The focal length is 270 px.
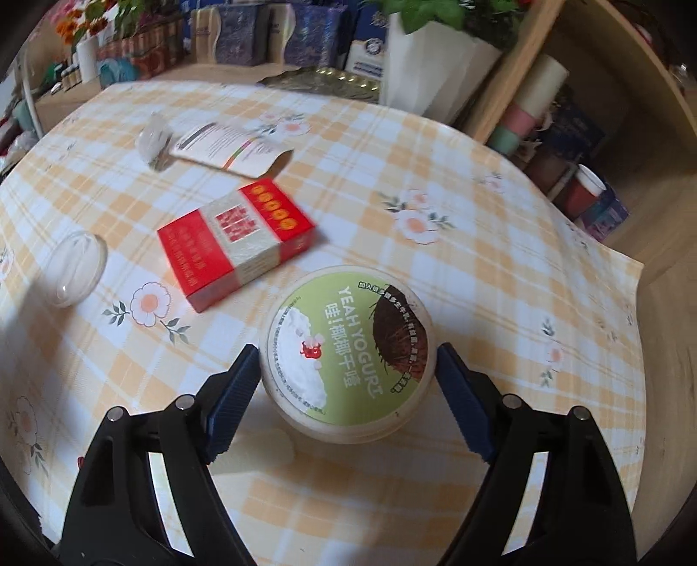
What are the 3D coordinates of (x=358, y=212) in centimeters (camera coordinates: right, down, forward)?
(0.7, -5.3, 20.8)

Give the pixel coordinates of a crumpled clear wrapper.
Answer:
(155,139)

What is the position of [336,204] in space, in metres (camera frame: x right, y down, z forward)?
(-0.010, -0.059, 0.207)

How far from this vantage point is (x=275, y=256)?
0.156 metres

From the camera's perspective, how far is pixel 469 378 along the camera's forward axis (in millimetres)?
84

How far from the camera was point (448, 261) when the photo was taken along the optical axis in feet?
0.671

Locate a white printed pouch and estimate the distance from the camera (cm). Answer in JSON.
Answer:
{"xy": [231, 148], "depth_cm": 19.8}

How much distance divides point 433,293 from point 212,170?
207 millimetres

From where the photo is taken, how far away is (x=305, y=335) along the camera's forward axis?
11.3 cm

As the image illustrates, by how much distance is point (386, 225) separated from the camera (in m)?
0.208

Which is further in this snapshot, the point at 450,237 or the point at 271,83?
the point at 271,83

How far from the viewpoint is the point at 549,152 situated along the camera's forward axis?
0.333 meters

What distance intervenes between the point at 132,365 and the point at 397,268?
0.612 feet

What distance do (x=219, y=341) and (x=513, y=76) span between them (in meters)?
0.405

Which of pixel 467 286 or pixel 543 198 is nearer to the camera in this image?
pixel 467 286

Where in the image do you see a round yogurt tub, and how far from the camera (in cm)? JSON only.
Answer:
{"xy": [349, 353], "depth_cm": 10.9}

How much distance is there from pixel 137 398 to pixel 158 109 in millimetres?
356

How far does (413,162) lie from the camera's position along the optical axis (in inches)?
10.61

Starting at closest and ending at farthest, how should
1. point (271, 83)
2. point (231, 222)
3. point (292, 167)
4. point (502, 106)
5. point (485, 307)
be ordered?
point (231, 222), point (485, 307), point (292, 167), point (502, 106), point (271, 83)

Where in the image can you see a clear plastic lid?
(72, 270)

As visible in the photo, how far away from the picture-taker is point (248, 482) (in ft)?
0.329
